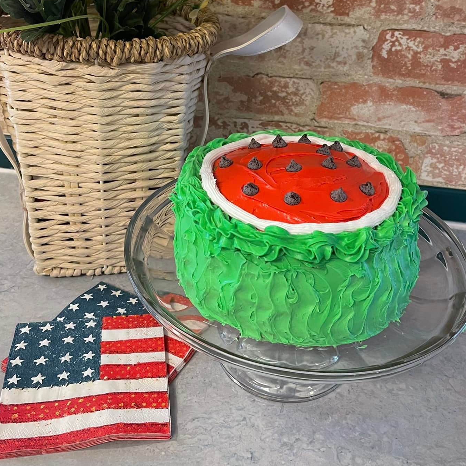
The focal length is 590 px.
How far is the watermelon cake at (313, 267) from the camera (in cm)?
68.2
